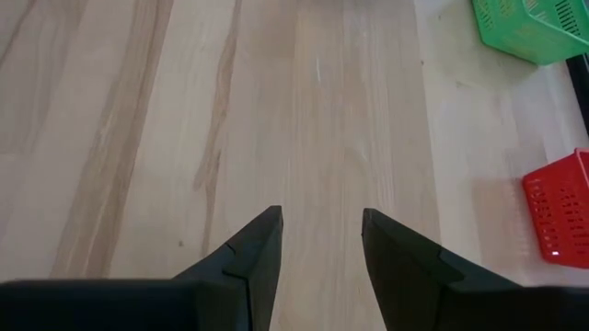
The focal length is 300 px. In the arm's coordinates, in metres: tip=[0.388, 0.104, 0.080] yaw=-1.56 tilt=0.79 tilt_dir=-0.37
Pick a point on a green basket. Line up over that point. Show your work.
Green basket: at (537, 28)
Where the gripper would land: (264, 242)
Gap right in the image ≈ 0.291 m
Gap up in the image ≈ 0.238 m
Image right, in the arm's axes = (cos(yaw), sin(yaw)) = (cos(-1.56), sin(-1.56)) = (0.011, -1.000)
Image up, in the arm's axes = (-sin(yaw), cos(yaw)) = (1.000, 0.011)
Move = gap right × image right + gap up × image up = 0.291 × (0.011, -1.000) + 0.238 × (1.000, 0.011) = (0.241, -0.288) m
New position = tip + move = (0.388, 0.104) + (0.241, -0.288) = (0.629, -0.184) m
Length of the move = √(0.241² + (-0.288)²) = 0.376 m
Lined up before the move (within 0.02 m)? 0.376 ≥ 0.02, so no
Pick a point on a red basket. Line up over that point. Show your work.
Red basket: at (557, 184)
Where the gripper would land: (264, 242)
Gap right in the image ≈ 0.277 m
Gap up in the image ≈ 0.062 m
Image right, in the arm's axes = (cos(yaw), sin(yaw)) = (cos(-1.56), sin(-1.56)) = (0.011, -1.000)
Image up, in the arm's axes = (-sin(yaw), cos(yaw)) = (1.000, 0.011)
Move = gap right × image right + gap up × image up = 0.277 × (0.011, -1.000) + 0.062 × (1.000, 0.011) = (0.065, -0.276) m
New position = tip + move = (0.388, 0.104) + (0.065, -0.276) = (0.453, -0.172) m
Length of the move = √(0.065² + (-0.276)²) = 0.284 m
Lined up before the move (within 0.02 m)? 0.284 ≥ 0.02, so no
